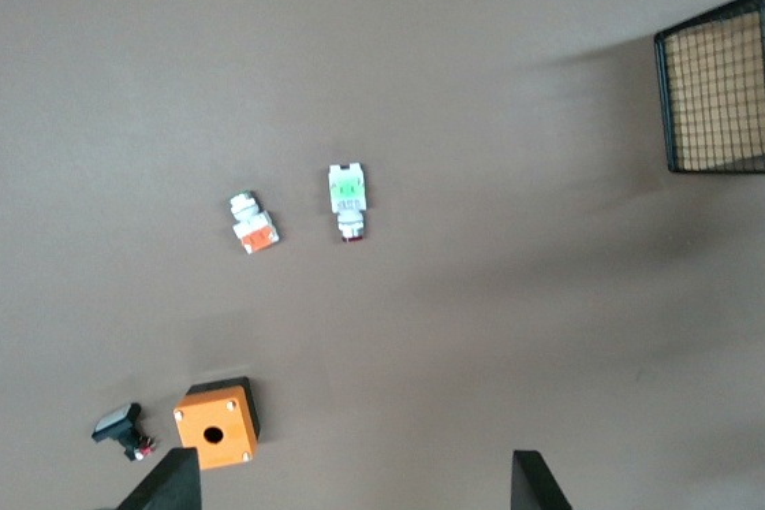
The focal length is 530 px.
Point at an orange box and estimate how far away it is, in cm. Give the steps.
Location: (216, 414)
Edges: (209, 384), (225, 466)
Span in the image = √((225 − 209)² + (466 − 384)²) = 84 px
True span ≈ 9.4 cm
Distance = focal length × true span ÷ span in the image = 530 × 9.4 ÷ 84 = 59.3 cm
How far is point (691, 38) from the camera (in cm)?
56.7
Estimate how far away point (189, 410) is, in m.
0.576
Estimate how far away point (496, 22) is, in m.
0.569
